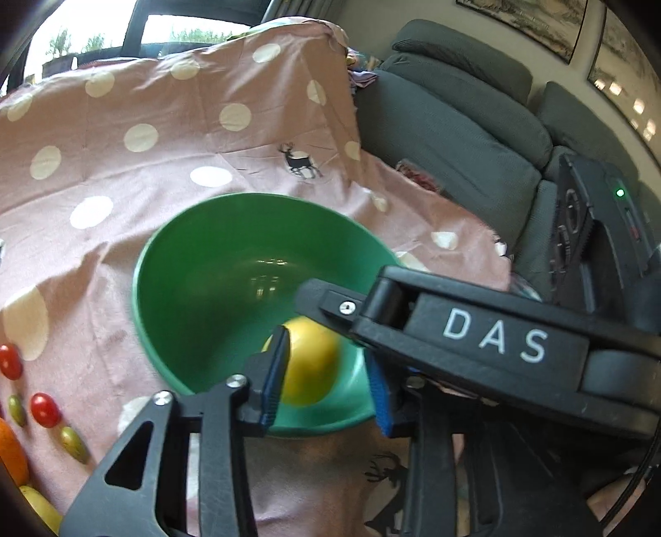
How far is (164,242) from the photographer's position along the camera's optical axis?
152mm

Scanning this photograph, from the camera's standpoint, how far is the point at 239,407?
0.224 ft

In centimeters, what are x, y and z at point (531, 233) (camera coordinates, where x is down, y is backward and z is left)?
(-10.2, -53.2, -55.1)

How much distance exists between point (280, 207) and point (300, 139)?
0.34m

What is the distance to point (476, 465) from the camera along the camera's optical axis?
0.153ft

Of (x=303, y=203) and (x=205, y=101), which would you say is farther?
(x=205, y=101)

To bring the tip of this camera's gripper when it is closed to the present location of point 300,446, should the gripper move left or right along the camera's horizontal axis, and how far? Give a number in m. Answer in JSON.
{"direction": "left", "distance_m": 0.021}

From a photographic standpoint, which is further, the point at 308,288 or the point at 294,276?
the point at 294,276

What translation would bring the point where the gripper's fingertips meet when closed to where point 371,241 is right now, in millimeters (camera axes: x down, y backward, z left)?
(-60, -92, -36)

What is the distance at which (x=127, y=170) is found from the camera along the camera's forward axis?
0.909ft

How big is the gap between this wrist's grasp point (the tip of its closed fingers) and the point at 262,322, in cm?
9.6

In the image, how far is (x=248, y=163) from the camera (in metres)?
0.41

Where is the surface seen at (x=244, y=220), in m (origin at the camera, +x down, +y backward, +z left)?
(-0.044, -0.212, 0.076)

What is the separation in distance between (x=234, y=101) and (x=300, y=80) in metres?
0.15

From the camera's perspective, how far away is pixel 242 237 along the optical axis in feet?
0.71

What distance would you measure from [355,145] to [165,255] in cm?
54.4

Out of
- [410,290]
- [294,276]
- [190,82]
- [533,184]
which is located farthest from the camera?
[533,184]

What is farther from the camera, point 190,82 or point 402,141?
point 402,141

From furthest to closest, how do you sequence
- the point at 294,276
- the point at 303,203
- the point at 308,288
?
the point at 294,276 → the point at 303,203 → the point at 308,288

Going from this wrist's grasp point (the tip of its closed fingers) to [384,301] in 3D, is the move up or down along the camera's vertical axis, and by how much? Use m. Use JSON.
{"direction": "up", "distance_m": 0.028}

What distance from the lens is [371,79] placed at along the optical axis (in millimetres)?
625

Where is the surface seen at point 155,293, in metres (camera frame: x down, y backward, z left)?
(0.015, -0.139, 0.117)

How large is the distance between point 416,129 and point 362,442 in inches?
27.35

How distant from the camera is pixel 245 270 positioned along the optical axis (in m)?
0.22

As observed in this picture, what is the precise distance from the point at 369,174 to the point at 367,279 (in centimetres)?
41.5

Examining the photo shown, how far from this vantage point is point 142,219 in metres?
0.23

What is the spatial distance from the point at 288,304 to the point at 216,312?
0.07 metres
